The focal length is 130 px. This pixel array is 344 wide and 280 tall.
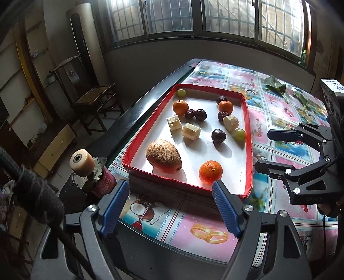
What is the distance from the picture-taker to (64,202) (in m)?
0.183

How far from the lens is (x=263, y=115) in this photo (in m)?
0.297

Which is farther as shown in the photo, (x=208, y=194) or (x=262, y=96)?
(x=262, y=96)

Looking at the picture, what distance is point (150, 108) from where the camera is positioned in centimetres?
34.5

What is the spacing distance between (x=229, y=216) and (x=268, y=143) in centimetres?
24.7

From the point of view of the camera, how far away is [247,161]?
0.200 m

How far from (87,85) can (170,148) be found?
1.679 meters

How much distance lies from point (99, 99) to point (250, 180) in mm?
1361

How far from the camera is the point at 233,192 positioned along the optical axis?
18.4 cm

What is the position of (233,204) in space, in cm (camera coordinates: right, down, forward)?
(4.2, 4.0, 7.6)

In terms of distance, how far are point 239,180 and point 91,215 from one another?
211 millimetres

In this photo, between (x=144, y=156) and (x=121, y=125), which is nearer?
(x=144, y=156)

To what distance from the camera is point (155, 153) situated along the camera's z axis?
19.9cm

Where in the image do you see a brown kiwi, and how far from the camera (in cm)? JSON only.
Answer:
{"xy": [163, 156], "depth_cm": 19.5}

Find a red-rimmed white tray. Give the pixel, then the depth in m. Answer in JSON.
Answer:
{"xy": [249, 138], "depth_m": 0.222}

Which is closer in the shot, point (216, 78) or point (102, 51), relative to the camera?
point (216, 78)

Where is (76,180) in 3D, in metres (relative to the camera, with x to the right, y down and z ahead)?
(-0.145, 0.054, 0.162)

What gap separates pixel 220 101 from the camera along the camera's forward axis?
0.313 m

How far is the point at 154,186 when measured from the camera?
0.208 meters

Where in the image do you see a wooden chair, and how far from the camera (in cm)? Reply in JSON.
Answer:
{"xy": [92, 99], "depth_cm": 109.6}
